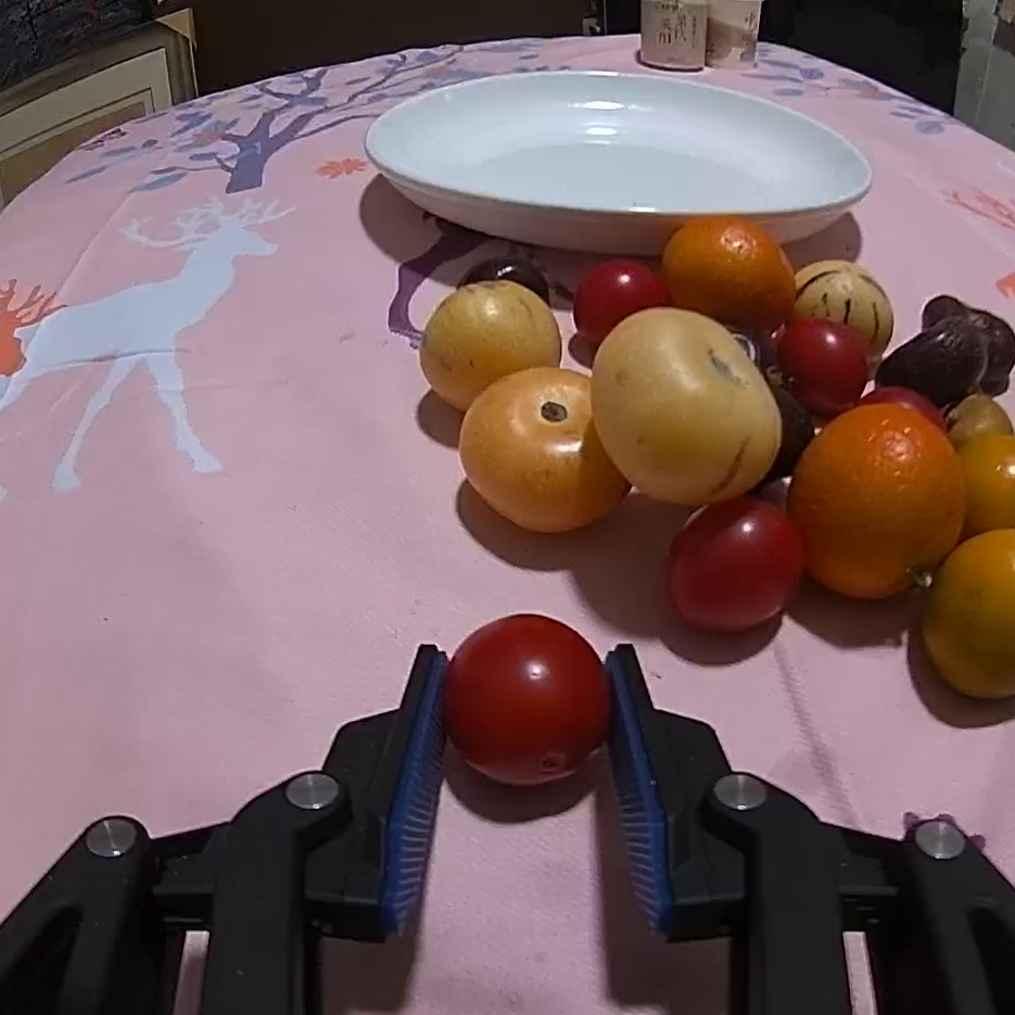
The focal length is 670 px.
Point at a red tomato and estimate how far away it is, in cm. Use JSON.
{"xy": [529, 700], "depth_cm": 10.5}
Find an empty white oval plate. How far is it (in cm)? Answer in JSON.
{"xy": [621, 157], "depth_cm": 33.4}
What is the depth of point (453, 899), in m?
0.107
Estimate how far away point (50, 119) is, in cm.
98.6
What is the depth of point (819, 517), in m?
0.135
